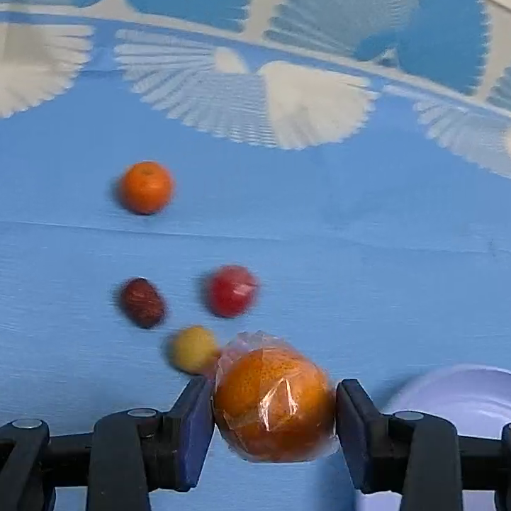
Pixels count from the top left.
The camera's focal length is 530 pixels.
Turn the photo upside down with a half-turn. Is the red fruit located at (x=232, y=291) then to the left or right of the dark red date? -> left
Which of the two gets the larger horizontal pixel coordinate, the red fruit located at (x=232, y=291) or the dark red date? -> the red fruit
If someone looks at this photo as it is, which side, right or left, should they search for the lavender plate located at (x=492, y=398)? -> right
